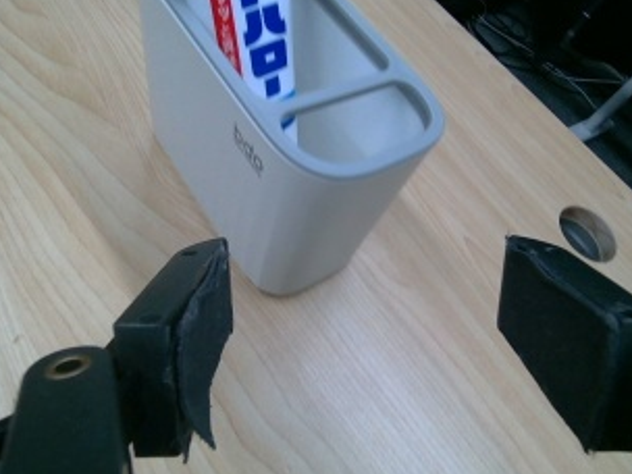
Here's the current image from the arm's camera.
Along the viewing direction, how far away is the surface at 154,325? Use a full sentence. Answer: In this image, the depth of the surface at 154,325 is roughly 65 millimeters.
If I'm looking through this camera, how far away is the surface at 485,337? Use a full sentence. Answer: The depth of the surface at 485,337 is 268 millimeters.
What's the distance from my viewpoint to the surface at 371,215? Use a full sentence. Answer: The distance from the camera to the surface at 371,215 is 197 millimeters.
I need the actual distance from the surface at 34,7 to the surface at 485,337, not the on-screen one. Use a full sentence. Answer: Between the surface at 34,7 and the surface at 485,337, the distance is 366 millimeters.
